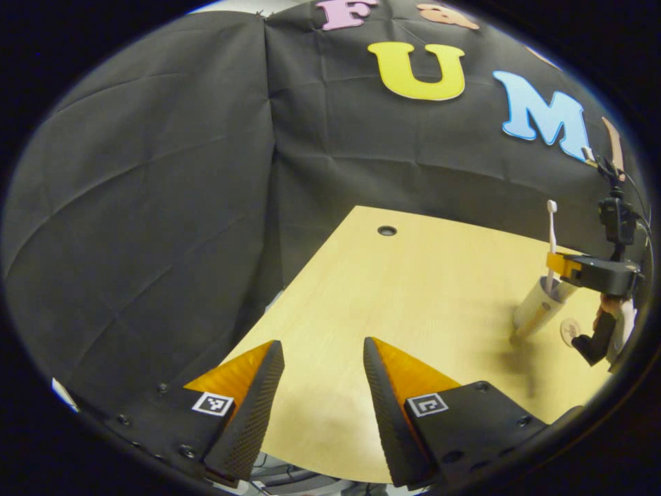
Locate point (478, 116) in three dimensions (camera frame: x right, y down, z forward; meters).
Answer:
(0.510, -0.514, 0.483)

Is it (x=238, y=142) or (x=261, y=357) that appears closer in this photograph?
(x=261, y=357)

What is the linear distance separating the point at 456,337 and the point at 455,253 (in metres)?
0.293

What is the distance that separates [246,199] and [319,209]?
312mm

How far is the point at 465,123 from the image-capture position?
0.525 m

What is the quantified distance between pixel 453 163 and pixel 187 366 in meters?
1.287

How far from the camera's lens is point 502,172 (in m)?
0.542

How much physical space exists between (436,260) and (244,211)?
695 millimetres

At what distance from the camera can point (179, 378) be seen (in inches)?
20.84

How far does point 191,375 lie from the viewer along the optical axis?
586mm

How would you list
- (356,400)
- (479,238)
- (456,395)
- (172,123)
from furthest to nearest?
(479,238) > (172,123) > (356,400) > (456,395)

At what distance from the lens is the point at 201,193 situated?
591mm

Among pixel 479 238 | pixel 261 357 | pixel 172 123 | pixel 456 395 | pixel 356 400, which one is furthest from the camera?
pixel 479 238

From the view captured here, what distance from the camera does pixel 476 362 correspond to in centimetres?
24.8

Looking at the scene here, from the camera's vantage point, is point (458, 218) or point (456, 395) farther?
point (458, 218)

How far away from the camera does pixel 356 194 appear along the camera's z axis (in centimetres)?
82.8

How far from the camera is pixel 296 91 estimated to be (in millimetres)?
676

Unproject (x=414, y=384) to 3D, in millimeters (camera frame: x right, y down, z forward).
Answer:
(43, 77, 83)

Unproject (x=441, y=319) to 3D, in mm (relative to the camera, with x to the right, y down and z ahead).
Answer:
(204, 147, 342)

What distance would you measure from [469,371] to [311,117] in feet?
3.267

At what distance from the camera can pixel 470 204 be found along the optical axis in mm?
652

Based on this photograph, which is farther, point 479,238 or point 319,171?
point 319,171

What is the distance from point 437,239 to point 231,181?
0.721 metres
